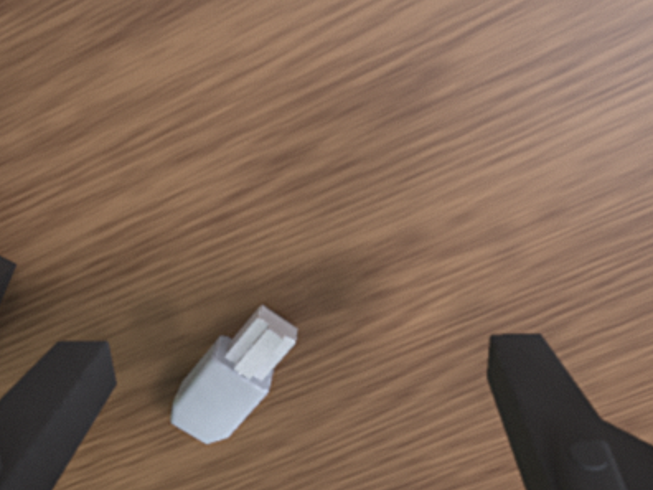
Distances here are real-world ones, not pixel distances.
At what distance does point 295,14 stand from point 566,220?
0.268 feet

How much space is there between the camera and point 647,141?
0.135 meters

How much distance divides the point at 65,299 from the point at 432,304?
97 millimetres

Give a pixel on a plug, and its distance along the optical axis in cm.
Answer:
(231,378), 15.0 cm

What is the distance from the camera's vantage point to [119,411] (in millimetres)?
171

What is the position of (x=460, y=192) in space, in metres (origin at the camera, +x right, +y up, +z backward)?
(0.033, 0.013, -0.142)

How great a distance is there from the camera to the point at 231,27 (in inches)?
5.11

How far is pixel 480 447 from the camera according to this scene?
6.75 inches

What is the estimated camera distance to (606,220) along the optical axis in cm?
14.3

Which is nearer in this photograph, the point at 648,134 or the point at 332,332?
the point at 648,134

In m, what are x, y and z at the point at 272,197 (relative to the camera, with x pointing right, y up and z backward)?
(-0.013, 0.012, -0.144)

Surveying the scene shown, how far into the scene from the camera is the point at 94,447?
17.7cm

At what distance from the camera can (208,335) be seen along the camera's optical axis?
0.160 meters

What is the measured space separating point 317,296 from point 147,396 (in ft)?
0.190

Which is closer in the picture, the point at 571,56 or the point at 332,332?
the point at 571,56

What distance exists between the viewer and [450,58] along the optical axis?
0.130 metres

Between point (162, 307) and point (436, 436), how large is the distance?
0.282ft
